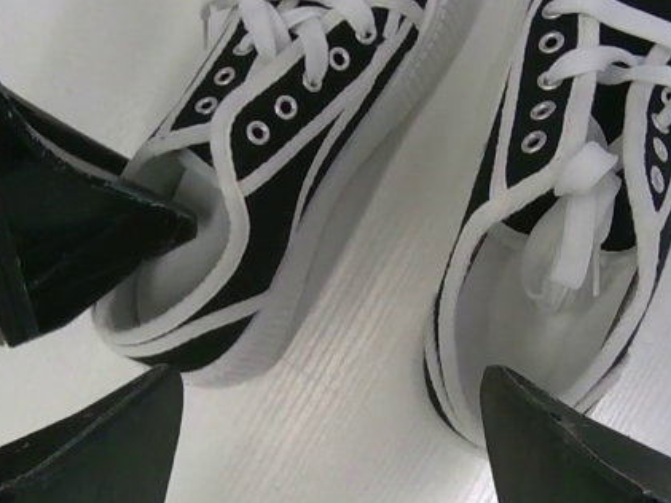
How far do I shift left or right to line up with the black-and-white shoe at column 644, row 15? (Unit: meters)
Right: 0.109 meters
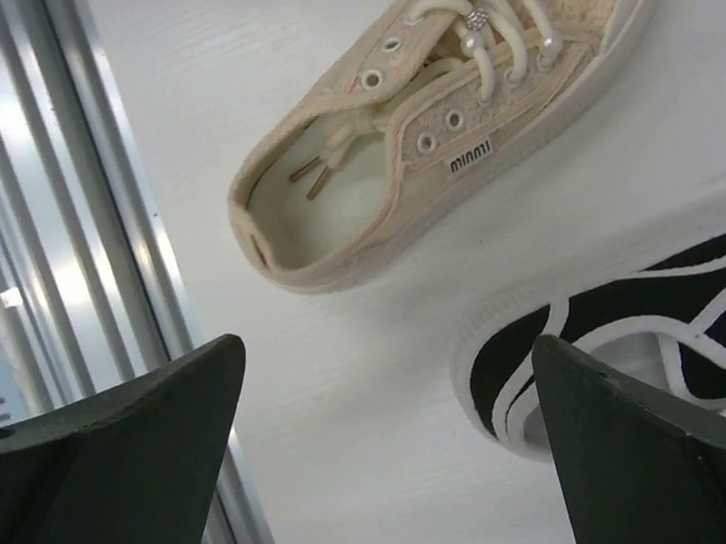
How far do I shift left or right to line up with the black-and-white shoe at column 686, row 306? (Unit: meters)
Right: 0.118 meters
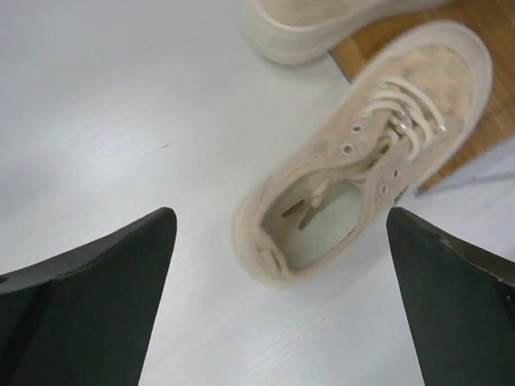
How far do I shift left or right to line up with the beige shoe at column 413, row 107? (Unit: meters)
Right: 0.084 meters
